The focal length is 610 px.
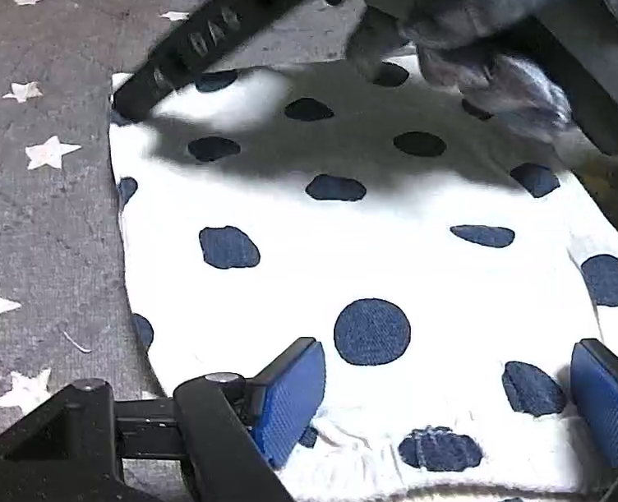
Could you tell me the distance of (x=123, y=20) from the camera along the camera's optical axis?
368 mm

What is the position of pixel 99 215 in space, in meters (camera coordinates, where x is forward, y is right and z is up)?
(0.233, -0.084, 0.012)

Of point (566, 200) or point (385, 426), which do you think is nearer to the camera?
point (385, 426)

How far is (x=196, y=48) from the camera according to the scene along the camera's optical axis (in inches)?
6.98

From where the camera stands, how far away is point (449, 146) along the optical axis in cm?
23.7

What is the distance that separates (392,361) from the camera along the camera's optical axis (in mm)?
167

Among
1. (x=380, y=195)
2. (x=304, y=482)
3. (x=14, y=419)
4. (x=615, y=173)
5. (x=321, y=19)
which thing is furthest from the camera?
(x=321, y=19)

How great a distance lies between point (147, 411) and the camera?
10.3 centimetres

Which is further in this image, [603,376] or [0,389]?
[0,389]

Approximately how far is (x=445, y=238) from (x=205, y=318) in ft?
0.27

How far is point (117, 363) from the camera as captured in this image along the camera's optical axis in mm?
185

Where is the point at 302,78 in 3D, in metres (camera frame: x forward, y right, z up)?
(0.273, -0.005, 0.078)

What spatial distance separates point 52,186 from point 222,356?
0.13m

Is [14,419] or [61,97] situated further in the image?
[61,97]

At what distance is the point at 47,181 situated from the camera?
24.4 centimetres

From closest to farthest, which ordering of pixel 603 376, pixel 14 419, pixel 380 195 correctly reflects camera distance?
1. pixel 603 376
2. pixel 14 419
3. pixel 380 195

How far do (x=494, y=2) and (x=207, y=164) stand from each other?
11.7cm

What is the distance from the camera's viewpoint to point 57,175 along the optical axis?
24.7cm

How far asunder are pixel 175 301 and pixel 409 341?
7.0cm

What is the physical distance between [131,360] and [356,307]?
73 millimetres

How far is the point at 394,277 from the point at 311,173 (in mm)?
55

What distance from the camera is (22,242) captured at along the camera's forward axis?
8.58 inches

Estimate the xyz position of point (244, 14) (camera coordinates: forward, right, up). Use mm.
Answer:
(164, -20, 66)
